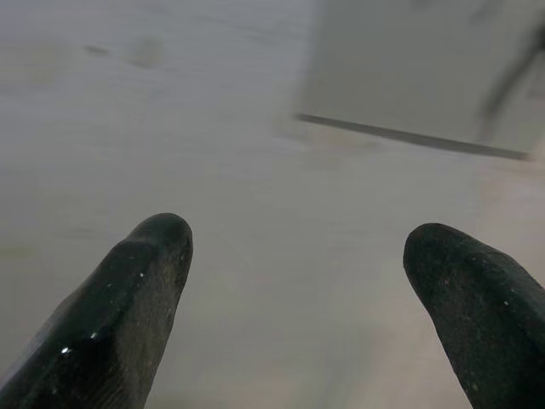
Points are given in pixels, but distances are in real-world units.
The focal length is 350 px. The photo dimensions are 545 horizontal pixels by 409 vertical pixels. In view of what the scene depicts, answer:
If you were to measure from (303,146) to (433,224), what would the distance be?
12.42 inches

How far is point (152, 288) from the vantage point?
2.78 inches

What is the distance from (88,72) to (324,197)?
0.291 m

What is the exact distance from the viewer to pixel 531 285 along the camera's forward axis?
67mm

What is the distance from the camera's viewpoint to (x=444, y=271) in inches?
3.29

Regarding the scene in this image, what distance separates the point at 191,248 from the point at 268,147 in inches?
12.08

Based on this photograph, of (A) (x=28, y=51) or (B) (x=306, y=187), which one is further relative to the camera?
(B) (x=306, y=187)

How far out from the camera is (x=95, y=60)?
33.2cm

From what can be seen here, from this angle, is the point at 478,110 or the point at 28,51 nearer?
the point at 28,51

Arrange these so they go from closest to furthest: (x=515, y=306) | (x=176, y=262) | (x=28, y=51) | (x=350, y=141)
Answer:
1. (x=515, y=306)
2. (x=176, y=262)
3. (x=28, y=51)
4. (x=350, y=141)

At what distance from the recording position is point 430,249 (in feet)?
0.296

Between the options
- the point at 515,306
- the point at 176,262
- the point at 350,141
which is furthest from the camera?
the point at 350,141

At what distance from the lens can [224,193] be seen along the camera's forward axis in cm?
41.6

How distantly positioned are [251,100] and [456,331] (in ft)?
1.087

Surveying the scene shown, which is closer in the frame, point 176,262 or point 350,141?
point 176,262

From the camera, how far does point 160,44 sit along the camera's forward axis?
13.16 inches

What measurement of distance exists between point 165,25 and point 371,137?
0.825 ft

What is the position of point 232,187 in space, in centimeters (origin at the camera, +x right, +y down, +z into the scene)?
(-5.4, -2.1, 41.4)

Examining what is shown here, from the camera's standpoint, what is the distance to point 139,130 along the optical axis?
1.208ft

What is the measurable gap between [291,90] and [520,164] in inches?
13.01

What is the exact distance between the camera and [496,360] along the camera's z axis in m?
0.065

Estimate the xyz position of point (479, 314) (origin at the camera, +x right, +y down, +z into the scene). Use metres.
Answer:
(0.041, 0.023, 0.070)

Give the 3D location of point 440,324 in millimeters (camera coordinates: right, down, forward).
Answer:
(40, 30, 86)
